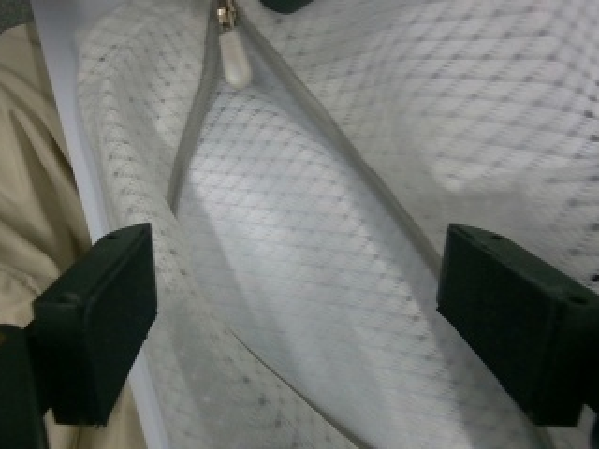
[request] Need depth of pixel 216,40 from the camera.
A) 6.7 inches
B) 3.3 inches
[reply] A) 6.7 inches
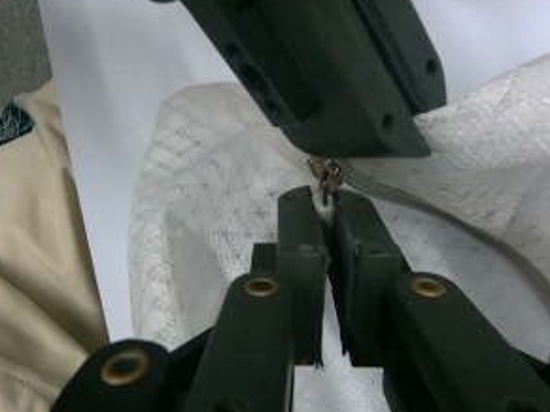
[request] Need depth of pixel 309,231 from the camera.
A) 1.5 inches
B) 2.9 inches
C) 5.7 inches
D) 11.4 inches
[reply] B) 2.9 inches
